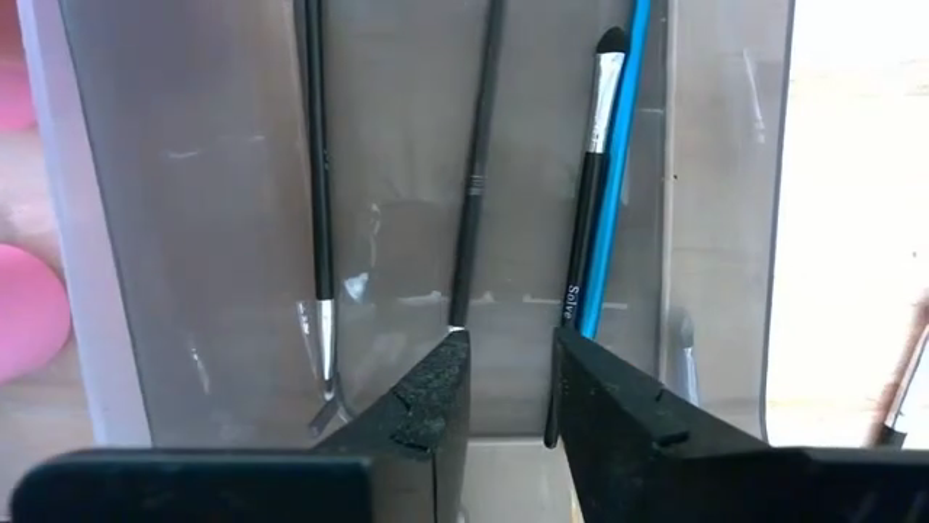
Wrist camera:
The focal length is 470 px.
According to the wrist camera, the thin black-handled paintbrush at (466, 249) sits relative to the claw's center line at 0.4 centimetres up.
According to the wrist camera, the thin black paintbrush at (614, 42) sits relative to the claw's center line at 7.1 centimetres up.
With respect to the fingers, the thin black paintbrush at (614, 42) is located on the right.
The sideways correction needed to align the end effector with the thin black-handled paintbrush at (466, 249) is 1.1 centimetres to the left.
